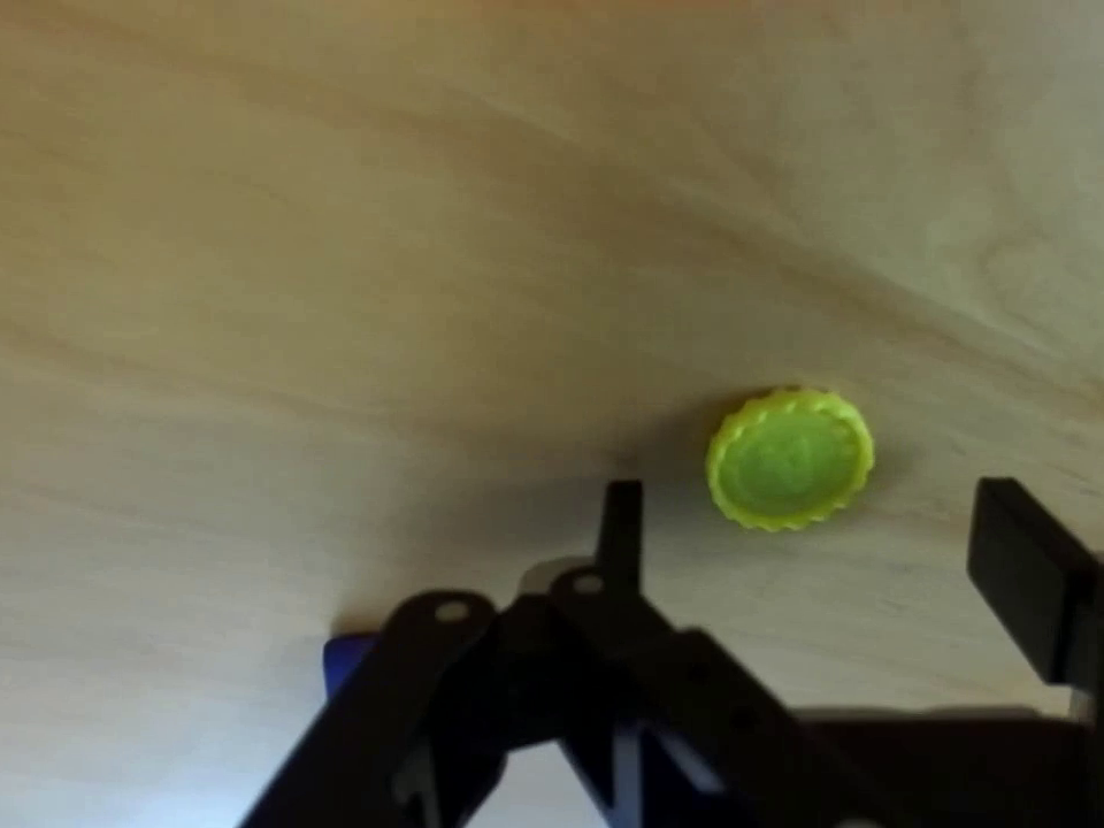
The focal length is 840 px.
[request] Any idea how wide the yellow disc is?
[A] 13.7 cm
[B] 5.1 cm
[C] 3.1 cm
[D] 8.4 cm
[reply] C
